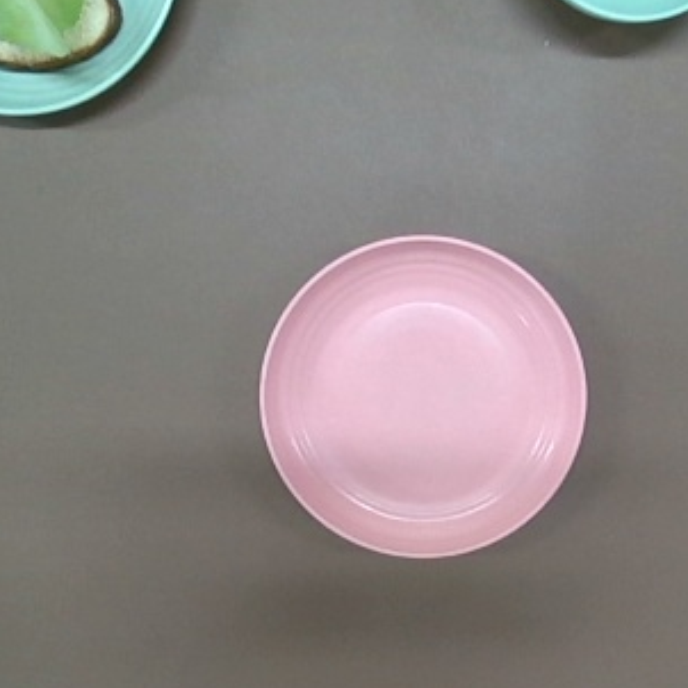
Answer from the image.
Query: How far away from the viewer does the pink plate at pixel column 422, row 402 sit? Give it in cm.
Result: 55.8 centimeters.
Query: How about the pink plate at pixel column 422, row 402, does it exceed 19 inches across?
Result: Nope.
